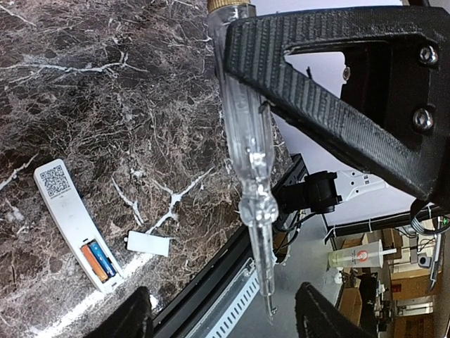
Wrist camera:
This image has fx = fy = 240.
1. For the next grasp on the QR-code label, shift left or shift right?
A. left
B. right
A.
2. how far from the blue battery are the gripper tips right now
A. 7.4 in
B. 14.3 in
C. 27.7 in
A.
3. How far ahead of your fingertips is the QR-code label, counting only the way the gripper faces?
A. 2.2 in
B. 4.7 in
B.
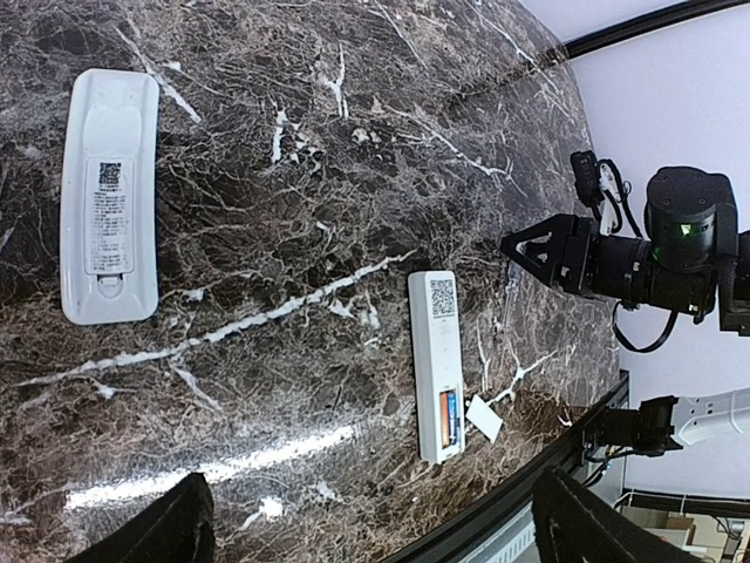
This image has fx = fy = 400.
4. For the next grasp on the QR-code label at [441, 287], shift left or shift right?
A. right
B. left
A.
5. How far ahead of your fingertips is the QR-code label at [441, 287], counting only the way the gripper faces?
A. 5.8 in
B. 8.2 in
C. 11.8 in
B.
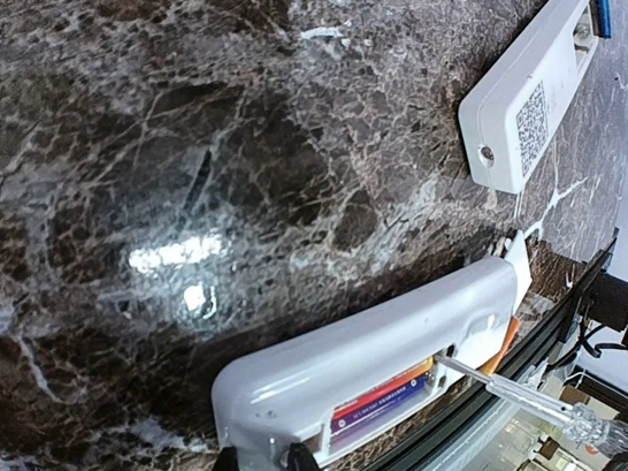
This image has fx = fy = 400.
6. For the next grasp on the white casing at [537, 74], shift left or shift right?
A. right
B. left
A.
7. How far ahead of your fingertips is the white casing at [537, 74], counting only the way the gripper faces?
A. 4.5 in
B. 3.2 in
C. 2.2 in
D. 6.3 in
C.
